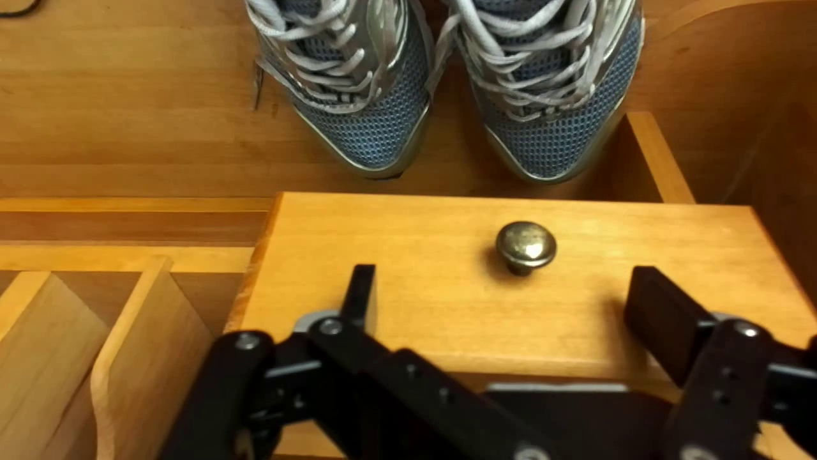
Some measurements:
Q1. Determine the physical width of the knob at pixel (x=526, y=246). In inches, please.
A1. 0.7in, roughly.

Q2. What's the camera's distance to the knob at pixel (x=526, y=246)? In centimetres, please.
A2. Roughly 16.0cm from the viewpoint.

